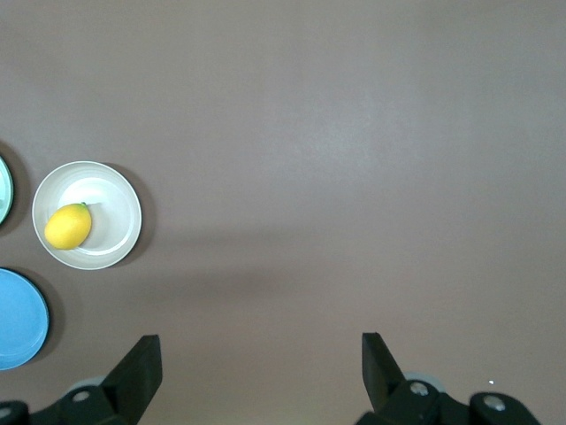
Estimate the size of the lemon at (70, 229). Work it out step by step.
Physical size ≈ 6.9 cm
Endpoints: (59, 208), (78, 245)
Size in the image = √((78 − 59)² + (245 − 208)²) = 42 px
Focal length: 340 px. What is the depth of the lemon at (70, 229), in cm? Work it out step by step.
Depth = focal length × physical size ÷ size in the image = 340 × 6.9 ÷ 42 = 55.9 cm
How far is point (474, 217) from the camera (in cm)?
63.0
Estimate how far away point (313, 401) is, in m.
0.67
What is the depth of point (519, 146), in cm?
61.6
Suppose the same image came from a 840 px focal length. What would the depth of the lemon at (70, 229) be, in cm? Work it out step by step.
Depth = focal length × physical size ÷ size in the image = 840 × 6.9 ÷ 42 = 138.0 cm
